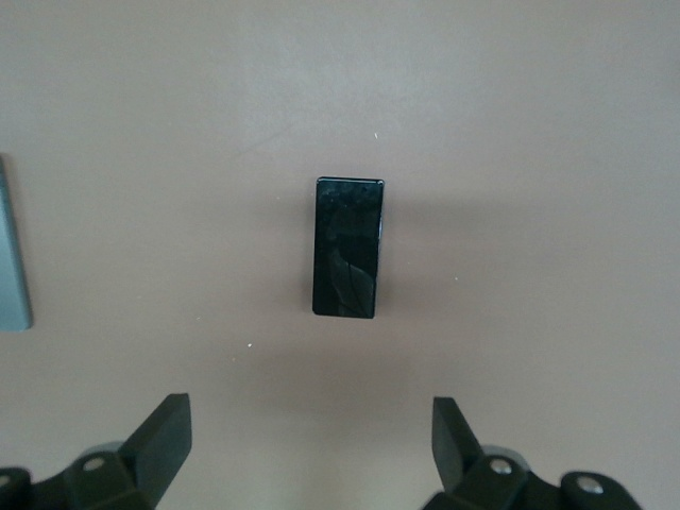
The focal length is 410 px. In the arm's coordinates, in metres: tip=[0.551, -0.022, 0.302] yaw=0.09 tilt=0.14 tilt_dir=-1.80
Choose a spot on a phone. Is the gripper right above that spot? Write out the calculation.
Phone: pixel (347, 202)
Where the gripper would land: (341, 245)
Error right in the image ≈ 0.007 m
Error up in the image ≈ 0.047 m
Image right, in the arm's axes = (cos(yaw), sin(yaw)) = (cos(0.09), sin(0.09)) = (0.996, 0.090)
Image up, in the arm's axes = (-sin(yaw), cos(yaw)) = (-0.090, 0.996)
Move = error right × image right + error up × image up = 0.007 × (0.996, 0.090) + 0.047 × (-0.090, 0.996) = (0.003, 0.047) m
Target = tip + move = (0.551, -0.022) + (0.003, 0.047) = (0.554, 0.025) m
Distance to move = √(0.003² + 0.047²) = 0.047 m
Lined up (within 0.02 m)? 0.047 ≥ 0.02, so no
